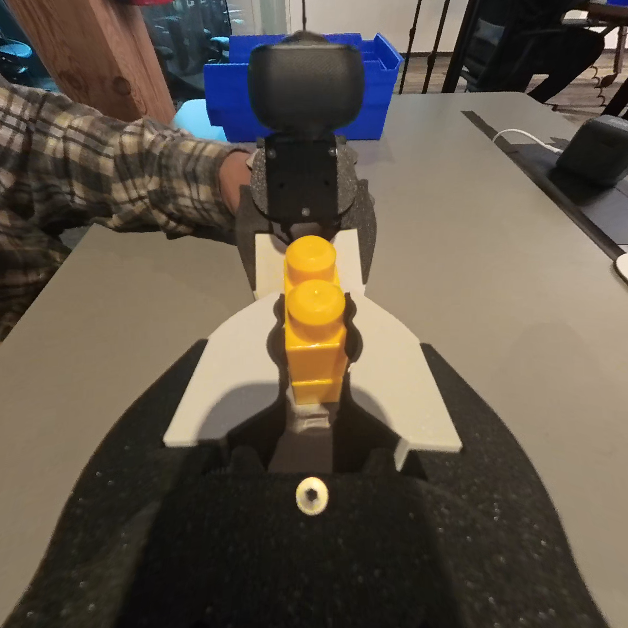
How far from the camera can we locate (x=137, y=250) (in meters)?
0.29

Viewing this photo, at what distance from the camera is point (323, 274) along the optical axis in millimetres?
134

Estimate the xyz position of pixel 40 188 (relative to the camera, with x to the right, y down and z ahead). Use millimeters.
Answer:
(-308, -142, 297)

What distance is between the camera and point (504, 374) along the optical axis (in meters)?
0.20

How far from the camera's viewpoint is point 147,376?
205 millimetres

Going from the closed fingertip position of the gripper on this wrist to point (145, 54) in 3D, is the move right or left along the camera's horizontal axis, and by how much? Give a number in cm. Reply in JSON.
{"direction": "left", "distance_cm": 39.4}

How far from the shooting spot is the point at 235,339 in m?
0.09

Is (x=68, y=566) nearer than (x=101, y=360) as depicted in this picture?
Yes

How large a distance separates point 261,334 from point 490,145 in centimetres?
54.5

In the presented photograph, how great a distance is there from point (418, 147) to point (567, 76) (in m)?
2.31

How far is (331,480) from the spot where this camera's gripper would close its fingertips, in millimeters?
101

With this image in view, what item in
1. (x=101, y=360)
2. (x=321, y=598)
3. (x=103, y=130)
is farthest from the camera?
(x=103, y=130)

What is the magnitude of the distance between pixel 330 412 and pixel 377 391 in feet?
0.40

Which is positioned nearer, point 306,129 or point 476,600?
point 476,600

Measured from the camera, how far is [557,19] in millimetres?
1514

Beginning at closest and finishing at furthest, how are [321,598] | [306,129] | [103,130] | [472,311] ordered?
1. [321,598]
2. [306,129]
3. [472,311]
4. [103,130]

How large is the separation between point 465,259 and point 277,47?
25.6 cm

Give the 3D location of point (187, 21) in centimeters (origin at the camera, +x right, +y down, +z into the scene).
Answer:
(-93.5, -215.9, 194.4)

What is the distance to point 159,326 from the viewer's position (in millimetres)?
233

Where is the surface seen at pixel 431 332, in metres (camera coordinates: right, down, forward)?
(0.101, 0.016, 0.226)

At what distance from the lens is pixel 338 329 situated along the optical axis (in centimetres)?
12.3

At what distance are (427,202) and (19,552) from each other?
0.46 m

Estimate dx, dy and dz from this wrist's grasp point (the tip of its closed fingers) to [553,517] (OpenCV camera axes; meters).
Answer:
(0.046, 0.048, -0.093)

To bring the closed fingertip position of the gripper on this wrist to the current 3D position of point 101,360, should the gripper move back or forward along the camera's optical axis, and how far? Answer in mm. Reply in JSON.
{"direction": "forward", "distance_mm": 70}

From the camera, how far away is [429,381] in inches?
3.10

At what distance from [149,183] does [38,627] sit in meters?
0.32
